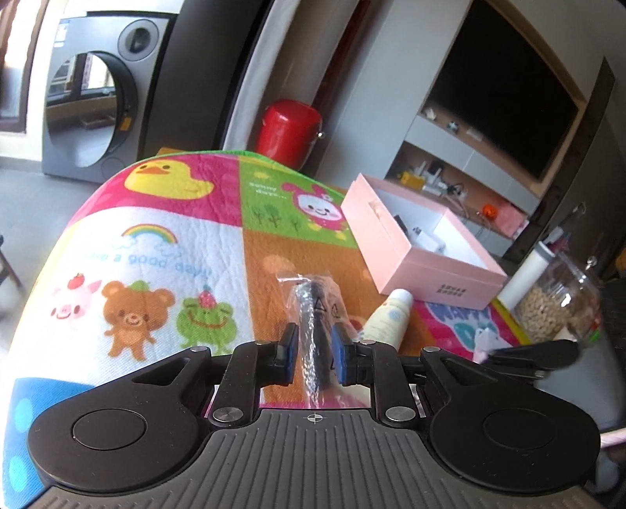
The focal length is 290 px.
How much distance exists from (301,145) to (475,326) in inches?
41.52

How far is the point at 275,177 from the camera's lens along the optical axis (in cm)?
45.5

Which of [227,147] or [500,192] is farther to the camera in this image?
[500,192]

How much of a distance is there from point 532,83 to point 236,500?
265.3 centimetres

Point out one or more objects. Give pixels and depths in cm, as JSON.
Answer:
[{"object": "colourful mat", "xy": [164, 243], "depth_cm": 24.3}, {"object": "washing machine", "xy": [98, 102], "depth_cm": 80.9}, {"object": "red canister", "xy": [290, 133], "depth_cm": 112.7}, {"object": "box", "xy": [423, 251], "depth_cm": 28.9}, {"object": "white bottle", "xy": [528, 274], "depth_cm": 63.0}, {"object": "tube", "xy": [389, 317], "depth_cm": 25.2}]

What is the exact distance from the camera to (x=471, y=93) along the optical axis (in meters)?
1.565

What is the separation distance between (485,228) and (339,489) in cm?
264.4

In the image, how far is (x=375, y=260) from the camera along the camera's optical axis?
341 mm

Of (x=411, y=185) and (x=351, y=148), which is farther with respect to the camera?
(x=411, y=185)

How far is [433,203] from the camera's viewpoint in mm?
482

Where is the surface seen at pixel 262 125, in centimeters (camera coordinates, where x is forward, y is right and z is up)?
(116.6, -22.1, 57.1)

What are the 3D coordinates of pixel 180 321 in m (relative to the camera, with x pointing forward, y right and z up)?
(0.189, -0.095, -0.046)

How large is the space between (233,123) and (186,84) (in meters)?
0.268

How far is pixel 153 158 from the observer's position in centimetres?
37.5

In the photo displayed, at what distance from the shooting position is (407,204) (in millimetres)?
475

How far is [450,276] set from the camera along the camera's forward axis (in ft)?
1.046

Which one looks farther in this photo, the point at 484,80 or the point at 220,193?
the point at 484,80

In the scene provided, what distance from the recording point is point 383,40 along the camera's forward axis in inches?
50.99
